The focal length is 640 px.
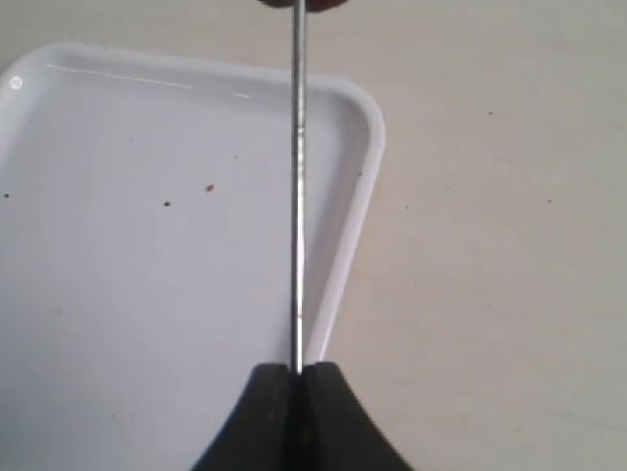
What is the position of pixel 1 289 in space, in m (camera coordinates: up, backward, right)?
(-0.023, -0.268, -0.132)

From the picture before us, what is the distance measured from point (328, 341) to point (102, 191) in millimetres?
124

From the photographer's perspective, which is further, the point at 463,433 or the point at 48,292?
the point at 48,292

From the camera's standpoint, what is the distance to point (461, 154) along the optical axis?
0.255m

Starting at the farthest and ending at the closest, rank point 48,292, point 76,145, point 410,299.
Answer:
point 76,145 > point 48,292 > point 410,299

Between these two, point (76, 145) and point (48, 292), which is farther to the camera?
point (76, 145)

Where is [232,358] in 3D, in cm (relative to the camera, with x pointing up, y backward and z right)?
(-4.6, -23.7, -3.0)

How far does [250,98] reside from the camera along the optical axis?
28.3 cm

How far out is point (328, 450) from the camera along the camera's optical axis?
8.6 cm

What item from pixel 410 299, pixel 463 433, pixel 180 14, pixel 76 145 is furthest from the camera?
pixel 180 14

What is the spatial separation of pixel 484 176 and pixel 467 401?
0.085 meters

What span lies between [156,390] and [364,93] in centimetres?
14.4

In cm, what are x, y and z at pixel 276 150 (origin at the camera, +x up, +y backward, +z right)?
(3.6, -27.0, -1.6)

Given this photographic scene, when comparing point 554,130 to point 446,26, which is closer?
point 554,130

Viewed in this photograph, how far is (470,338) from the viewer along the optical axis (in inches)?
8.89

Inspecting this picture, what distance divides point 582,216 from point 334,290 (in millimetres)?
92

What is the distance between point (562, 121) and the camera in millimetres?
251

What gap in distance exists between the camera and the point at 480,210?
244mm

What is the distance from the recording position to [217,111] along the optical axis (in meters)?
0.284

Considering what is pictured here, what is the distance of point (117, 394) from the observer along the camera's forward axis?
240 millimetres

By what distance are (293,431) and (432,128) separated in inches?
7.11

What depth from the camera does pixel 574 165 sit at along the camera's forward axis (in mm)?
243

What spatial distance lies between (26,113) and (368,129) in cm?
16.8
